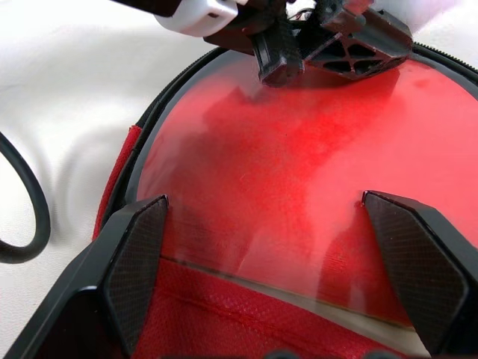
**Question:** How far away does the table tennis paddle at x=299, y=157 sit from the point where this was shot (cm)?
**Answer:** around 11.3 cm

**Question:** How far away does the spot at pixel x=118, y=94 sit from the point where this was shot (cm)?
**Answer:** around 17.1 cm

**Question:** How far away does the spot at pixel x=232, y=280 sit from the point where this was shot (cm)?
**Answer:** around 9.1 cm

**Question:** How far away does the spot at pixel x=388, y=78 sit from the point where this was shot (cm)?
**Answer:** around 12.8 cm

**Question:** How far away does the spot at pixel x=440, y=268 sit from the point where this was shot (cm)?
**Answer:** around 6.4 cm

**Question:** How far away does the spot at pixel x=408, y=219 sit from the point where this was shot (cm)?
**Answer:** around 7.5 cm

